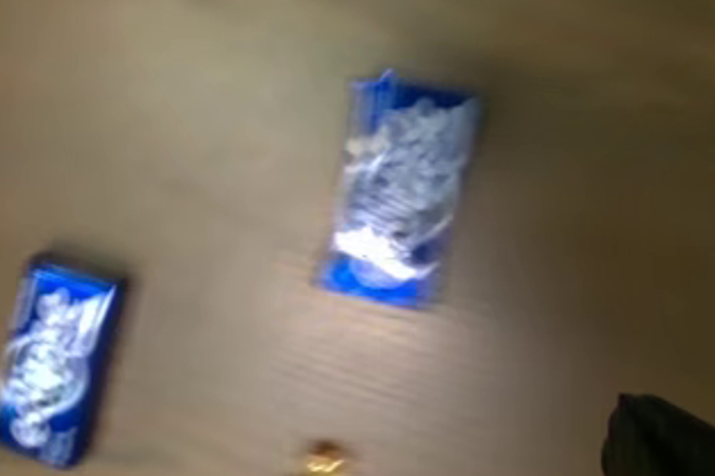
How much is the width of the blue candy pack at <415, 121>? 39 millimetres
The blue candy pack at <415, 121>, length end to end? 74 millimetres
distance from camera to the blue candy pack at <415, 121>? 251 millimetres
